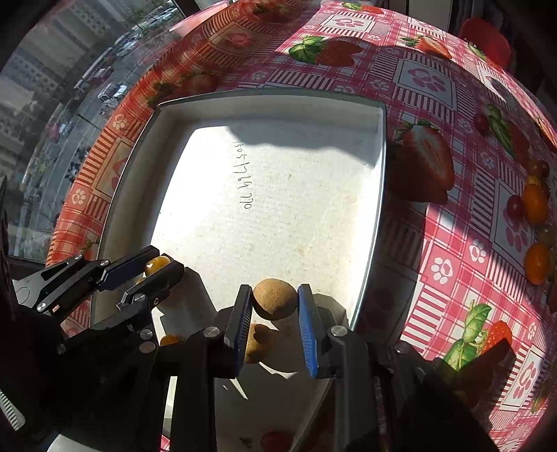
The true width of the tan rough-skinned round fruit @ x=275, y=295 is 2 centimeters.
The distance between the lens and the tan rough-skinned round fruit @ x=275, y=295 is 11 centimeters.
